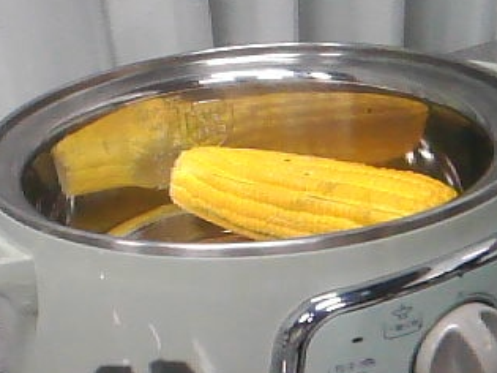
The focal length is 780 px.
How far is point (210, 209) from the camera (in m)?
0.431
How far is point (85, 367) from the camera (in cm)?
29.7
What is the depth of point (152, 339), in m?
0.272
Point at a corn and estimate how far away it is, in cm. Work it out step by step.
Position in the image: (130, 147)
Opposite edges: (52, 154), (427, 111)
Span in the image = √((427 - 52)² + (154 - 111)²) = 377 px
Physical span ≈ 19.2 cm
Depth = focal length · physical span / span in the image = 780 · 19.2 / 377 = 39.7 cm
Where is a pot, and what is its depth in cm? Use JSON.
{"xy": [365, 354], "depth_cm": 25.4}
